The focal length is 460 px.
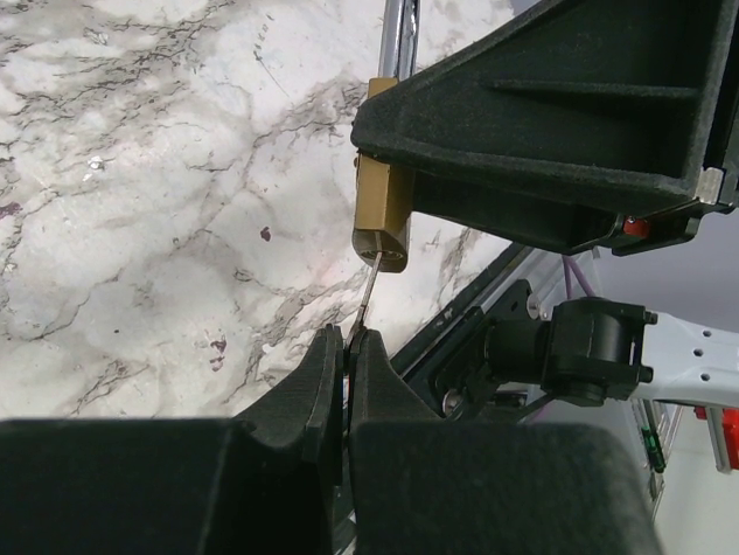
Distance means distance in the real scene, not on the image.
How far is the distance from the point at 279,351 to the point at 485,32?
0.43 meters

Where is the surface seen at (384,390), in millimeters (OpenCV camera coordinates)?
(3, 23, 92)

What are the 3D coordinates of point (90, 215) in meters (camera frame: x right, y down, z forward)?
(-0.146, -0.032, 0.239)

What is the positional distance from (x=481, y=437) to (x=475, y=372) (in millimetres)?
433

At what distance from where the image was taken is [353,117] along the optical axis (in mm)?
370

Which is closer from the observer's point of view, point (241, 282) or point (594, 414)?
point (241, 282)

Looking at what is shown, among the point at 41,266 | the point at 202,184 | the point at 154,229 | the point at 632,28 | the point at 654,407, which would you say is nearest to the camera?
the point at 632,28

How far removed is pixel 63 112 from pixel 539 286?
50.4 centimetres

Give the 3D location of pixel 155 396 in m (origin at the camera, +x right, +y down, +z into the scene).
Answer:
(-0.120, 0.067, 0.256)

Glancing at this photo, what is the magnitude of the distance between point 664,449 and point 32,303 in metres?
1.04

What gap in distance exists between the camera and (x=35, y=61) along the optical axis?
0.23 metres

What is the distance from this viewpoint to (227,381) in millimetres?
285

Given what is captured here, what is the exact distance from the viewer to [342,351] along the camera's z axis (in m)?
0.12

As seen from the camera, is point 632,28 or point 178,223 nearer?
point 632,28

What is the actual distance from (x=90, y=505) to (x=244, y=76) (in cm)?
31.9

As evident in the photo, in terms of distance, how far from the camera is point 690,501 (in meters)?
2.18

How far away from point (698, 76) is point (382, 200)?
77 millimetres

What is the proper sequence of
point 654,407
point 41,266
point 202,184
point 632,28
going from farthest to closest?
point 654,407 → point 202,184 → point 41,266 → point 632,28

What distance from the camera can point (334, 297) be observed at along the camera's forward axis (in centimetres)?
34.6

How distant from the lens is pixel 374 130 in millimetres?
120

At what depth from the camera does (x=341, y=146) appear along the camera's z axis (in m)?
0.36

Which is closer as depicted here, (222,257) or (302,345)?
(222,257)

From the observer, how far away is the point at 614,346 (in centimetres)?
36.0
